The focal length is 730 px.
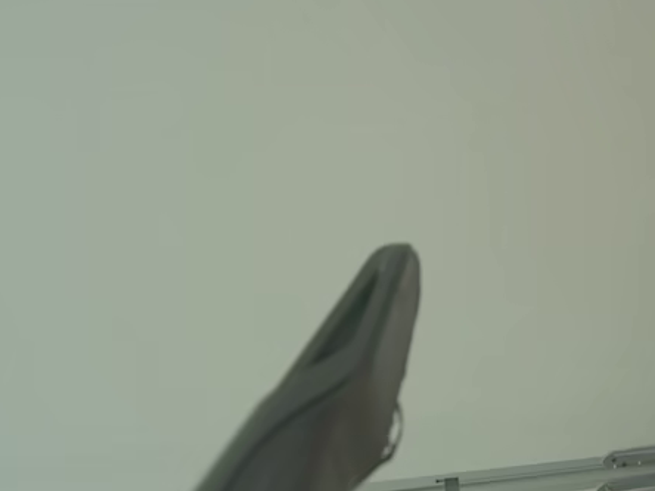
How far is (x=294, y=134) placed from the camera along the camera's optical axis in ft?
2.660

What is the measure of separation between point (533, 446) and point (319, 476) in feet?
3.526

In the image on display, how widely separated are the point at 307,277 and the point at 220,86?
25.5 centimetres

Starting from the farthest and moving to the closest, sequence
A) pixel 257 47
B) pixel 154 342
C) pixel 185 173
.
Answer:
pixel 154 342, pixel 185 173, pixel 257 47

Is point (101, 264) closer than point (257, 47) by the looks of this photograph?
No

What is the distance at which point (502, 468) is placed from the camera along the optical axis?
1.098 meters

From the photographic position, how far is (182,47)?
30.30 inches

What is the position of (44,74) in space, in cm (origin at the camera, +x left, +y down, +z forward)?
(26.8, -16.9, 79.7)

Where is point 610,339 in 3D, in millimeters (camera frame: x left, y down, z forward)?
(-380, 134, 943)

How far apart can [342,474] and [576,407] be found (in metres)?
1.023

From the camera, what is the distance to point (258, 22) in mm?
747

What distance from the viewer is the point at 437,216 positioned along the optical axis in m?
0.854

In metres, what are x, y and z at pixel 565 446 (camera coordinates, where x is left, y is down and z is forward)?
(-0.355, 0.310, 1.067)

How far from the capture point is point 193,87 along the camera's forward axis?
2.599 feet

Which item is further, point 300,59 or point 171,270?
point 171,270

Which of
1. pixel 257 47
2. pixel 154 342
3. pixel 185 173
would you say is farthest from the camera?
pixel 154 342

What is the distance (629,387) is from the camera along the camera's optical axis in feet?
3.257

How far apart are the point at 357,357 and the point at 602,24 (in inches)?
28.03

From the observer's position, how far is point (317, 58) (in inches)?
29.91

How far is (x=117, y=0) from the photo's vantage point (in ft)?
2.457

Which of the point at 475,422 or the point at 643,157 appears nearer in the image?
the point at 643,157

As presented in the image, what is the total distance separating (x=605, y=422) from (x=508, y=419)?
0.151 meters

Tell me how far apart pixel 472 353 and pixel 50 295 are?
1.670 feet
